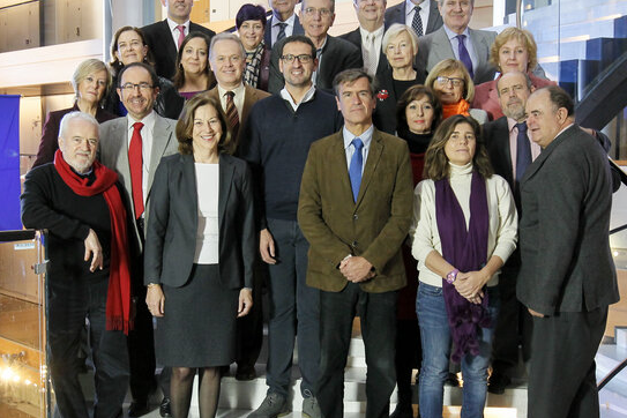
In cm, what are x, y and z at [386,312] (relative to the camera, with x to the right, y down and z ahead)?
(29, 41, 328)

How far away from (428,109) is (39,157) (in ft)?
5.64

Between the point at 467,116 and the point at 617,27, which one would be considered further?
the point at 617,27

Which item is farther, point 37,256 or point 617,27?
point 617,27

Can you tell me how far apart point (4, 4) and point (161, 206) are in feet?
34.6

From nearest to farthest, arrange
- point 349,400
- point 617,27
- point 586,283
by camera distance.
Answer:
point 586,283 → point 349,400 → point 617,27

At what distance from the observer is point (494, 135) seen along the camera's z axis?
3.68 m

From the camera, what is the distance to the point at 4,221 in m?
8.53

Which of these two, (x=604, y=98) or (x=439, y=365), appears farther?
(x=604, y=98)

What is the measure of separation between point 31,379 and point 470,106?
2473 millimetres

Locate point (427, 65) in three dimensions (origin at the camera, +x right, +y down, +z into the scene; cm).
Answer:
(59, -74, 433)

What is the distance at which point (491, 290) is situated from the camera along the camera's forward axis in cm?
339

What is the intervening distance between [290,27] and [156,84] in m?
1.18

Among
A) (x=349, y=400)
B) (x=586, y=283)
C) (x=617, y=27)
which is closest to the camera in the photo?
(x=586, y=283)

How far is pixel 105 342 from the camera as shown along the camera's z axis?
11.0ft

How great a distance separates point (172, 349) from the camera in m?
3.29

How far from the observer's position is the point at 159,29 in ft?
14.8

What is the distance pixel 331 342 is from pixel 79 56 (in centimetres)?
807

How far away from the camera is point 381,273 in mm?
3254

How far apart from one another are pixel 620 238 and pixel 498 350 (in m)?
0.95

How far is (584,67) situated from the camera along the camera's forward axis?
577cm

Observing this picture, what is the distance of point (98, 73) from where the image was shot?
3.72 m

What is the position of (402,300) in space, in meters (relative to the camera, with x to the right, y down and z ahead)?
(0.38, 0.39, 3.57)
